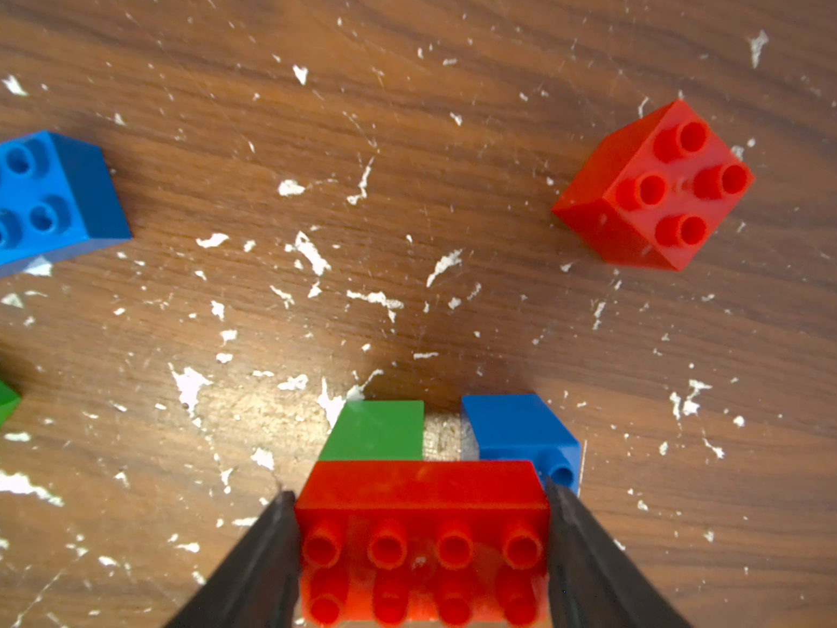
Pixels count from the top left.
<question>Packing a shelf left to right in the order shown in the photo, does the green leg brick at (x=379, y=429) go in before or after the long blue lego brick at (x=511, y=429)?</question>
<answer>Before</answer>
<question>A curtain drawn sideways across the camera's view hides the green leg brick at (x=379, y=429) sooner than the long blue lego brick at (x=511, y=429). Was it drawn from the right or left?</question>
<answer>Left</answer>
